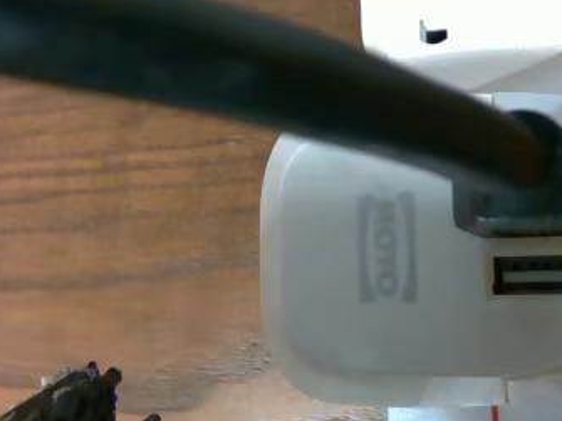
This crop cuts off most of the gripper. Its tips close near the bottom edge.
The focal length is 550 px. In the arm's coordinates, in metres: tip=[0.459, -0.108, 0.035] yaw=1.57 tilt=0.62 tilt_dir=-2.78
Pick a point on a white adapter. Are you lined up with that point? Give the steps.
White adapter: pixel (426, 314)
Going straight down, the gripper lands at: (359, 402)
Gap right in the image ≈ 0.014 m
Gap up in the image ≈ 0.016 m
Image right, in the arm's axes = (cos(yaw), sin(yaw)) = (cos(1.57), sin(1.57)) = (0.001, 1.000)
Image up, in the arm's axes = (-sin(yaw), cos(yaw)) = (-1.000, 0.001)
Move = gap right × image right + gap up × image up = 0.014 × (0.001, 1.000) + 0.016 × (-1.000, 0.001) = (-0.016, 0.014) m
Goal = tip + move = (0.459, -0.108) + (-0.016, 0.014) = (0.443, -0.094) m
Distance to move = √((-0.016)² + 0.014²) = 0.021 m
Lined up (within 0.02 m)? 0.021 ≥ 0.02, so no
